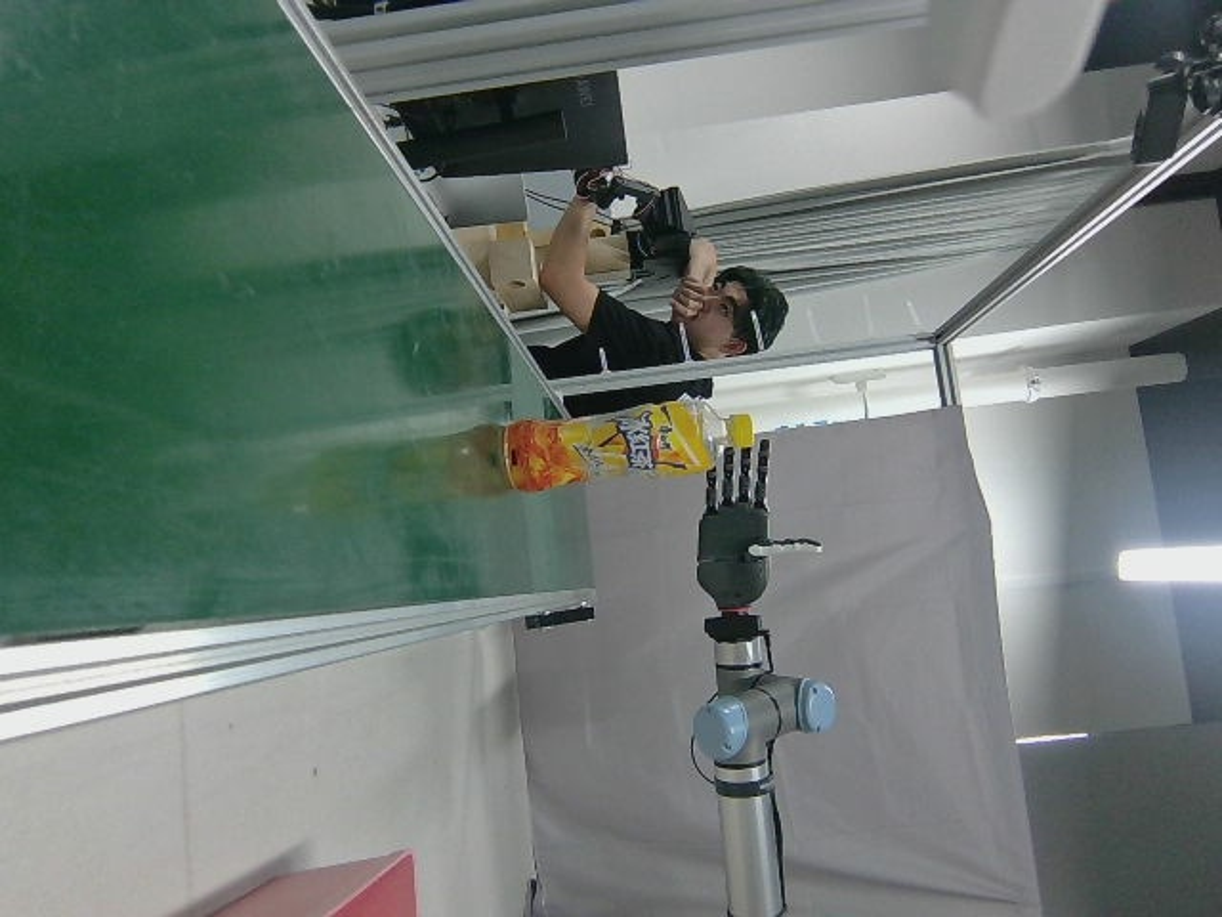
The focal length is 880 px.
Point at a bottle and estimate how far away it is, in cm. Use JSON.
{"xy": [562, 459], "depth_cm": 79.7}
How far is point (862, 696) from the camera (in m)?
1.65
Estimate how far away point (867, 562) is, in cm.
168.2
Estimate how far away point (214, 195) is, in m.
0.28
